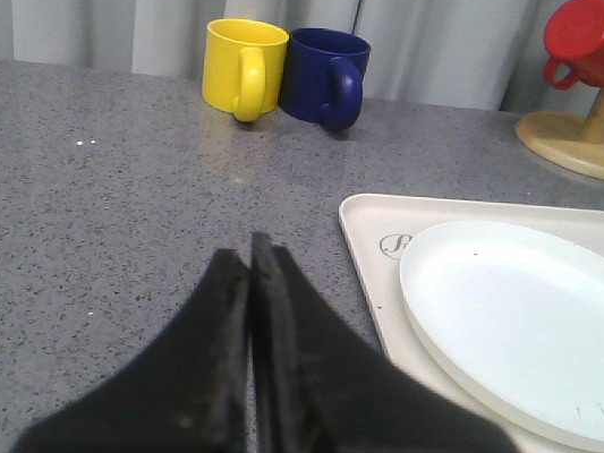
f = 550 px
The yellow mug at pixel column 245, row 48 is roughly 0.084 m across.
